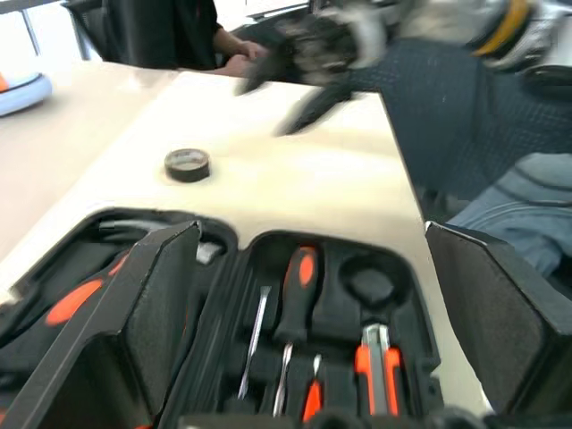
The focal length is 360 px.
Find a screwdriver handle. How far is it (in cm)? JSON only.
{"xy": [300, 281], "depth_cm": 26.9}
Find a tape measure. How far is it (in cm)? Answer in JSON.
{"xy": [188, 165], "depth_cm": 39.1}
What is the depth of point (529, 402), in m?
0.062
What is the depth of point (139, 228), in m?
0.304
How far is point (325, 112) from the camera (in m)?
0.313
